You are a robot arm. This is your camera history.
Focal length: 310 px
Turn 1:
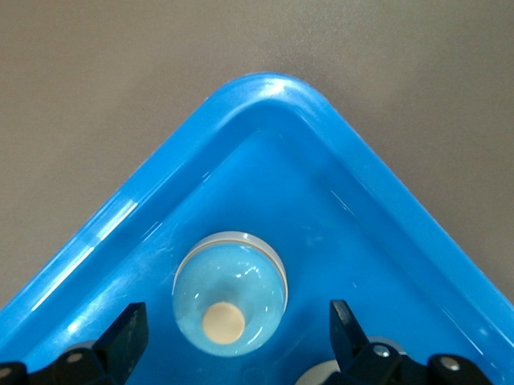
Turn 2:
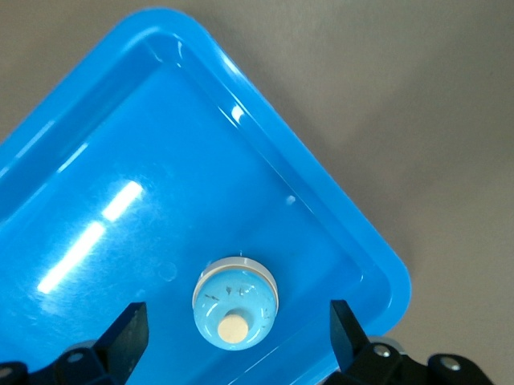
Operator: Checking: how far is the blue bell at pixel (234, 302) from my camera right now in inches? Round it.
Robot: approx. 8 inches
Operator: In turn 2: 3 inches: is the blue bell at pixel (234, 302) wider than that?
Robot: no
